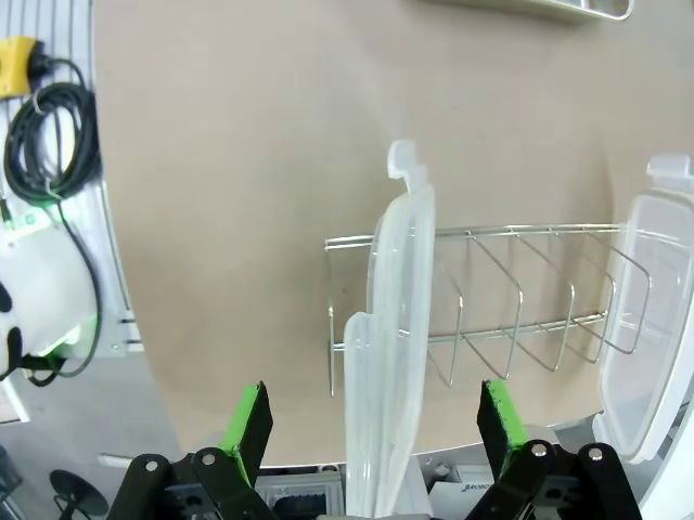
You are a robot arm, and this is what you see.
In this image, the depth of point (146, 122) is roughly 25.8 centimeters.
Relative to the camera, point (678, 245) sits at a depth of 19.2 centimeters.
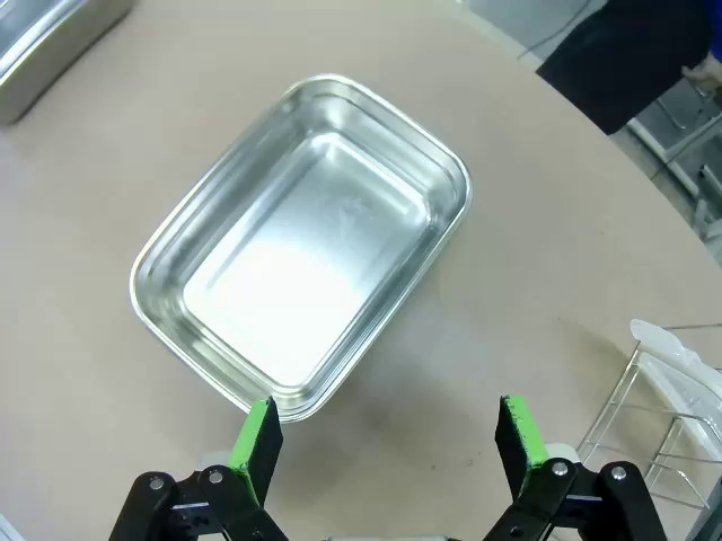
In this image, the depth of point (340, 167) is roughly 27.4 centimeters.
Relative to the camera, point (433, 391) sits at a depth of 25.9 centimeters.
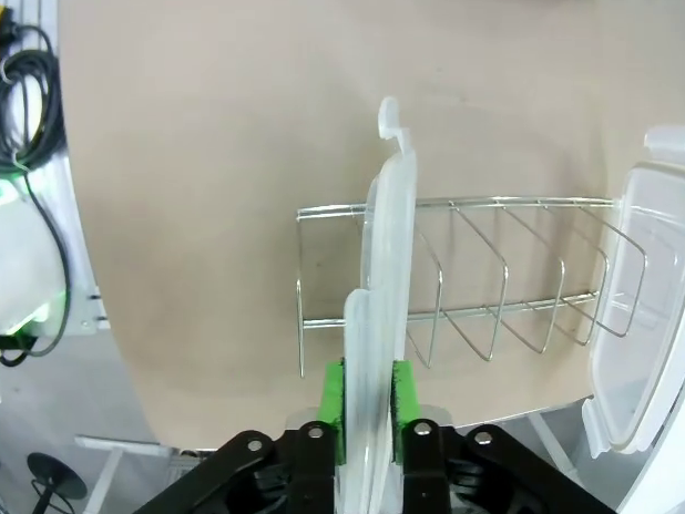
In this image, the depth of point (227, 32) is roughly 23.3 centimeters.
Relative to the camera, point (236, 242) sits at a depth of 28.4 centimeters.
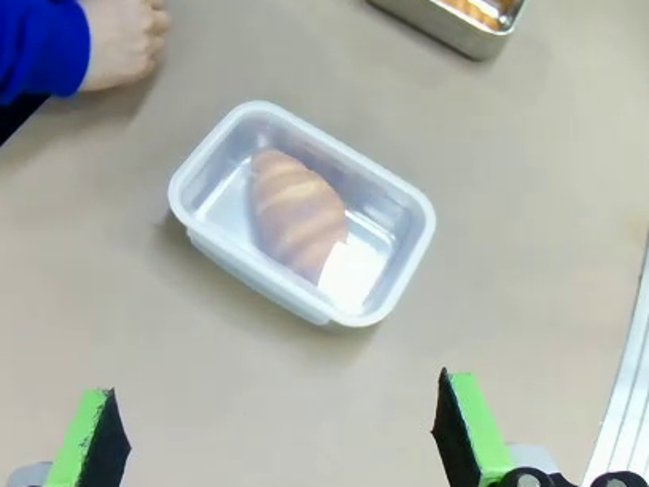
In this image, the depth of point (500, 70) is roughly 63.3 centimeters.
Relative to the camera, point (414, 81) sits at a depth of 59.5 centimeters.
